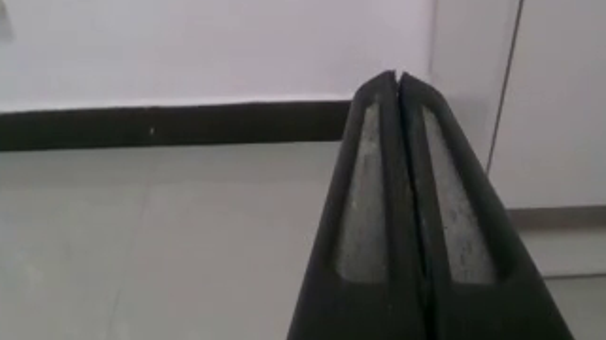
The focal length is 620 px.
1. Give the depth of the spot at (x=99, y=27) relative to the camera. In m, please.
0.701
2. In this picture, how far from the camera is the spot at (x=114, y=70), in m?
0.740
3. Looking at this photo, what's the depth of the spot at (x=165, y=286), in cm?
68.6
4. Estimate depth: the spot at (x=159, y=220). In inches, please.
29.1
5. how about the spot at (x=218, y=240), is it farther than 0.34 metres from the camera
yep
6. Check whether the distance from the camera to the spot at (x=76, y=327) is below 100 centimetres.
yep
